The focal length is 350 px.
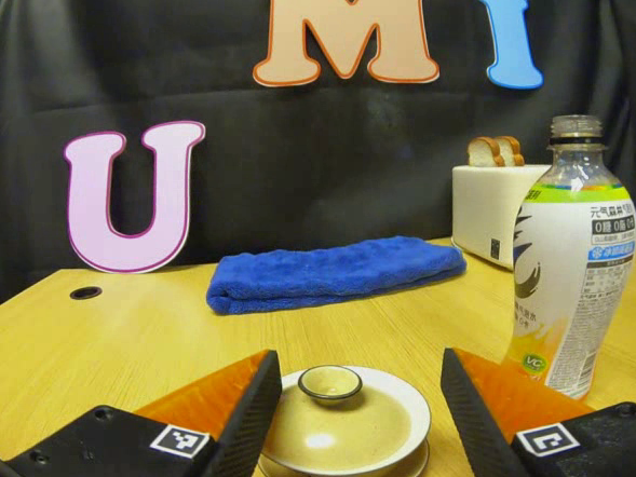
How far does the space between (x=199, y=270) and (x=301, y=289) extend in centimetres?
25.9

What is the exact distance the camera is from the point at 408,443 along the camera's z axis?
0.117m

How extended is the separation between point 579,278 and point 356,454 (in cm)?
11.8

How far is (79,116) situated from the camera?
0.512m

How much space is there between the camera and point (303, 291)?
0.415m

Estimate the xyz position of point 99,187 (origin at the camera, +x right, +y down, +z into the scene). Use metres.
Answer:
(-0.407, -0.094, 0.543)

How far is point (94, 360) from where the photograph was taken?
0.882 feet

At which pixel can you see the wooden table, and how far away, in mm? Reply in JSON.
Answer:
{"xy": [125, 341], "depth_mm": 317}

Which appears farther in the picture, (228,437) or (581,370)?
(581,370)

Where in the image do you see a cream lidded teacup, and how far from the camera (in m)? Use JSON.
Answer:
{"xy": [343, 434], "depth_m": 0.123}

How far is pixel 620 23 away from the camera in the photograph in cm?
44.9

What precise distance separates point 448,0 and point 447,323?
73.7 cm

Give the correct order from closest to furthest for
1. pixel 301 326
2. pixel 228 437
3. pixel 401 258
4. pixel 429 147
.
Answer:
pixel 228 437
pixel 301 326
pixel 401 258
pixel 429 147

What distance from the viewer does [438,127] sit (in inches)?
24.88

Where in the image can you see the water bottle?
(569, 259)

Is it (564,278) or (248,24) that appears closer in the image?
(564,278)

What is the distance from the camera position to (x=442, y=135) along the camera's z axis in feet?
2.088

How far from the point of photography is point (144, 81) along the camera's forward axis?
0.526m

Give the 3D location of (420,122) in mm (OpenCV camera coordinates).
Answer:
(200, -259, 624)

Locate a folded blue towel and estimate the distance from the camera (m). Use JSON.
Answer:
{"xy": [332, 272], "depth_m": 0.468}

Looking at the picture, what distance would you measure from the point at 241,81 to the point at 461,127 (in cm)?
45.3
